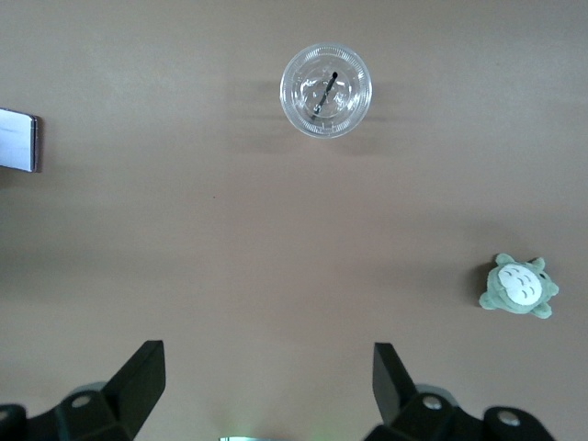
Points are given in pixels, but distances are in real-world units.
the spot at pixel (30,392) to the spot at pixel (188,64) straight line: 67 cm
the spot at pixel (529,190) distance from the spot at pixel (447,278): 18 cm
depth at the spot at pixel (447,278): 58 cm
front-most of the spot at pixel (30,392), the spot at pixel (529,190): the spot at pixel (529,190)
depth at the spot at pixel (188,64): 52 cm
measured distance the spot at pixel (235,49) to the spot at pixel (385,118): 24 cm
the spot at pixel (235,49) observed depth: 51 cm
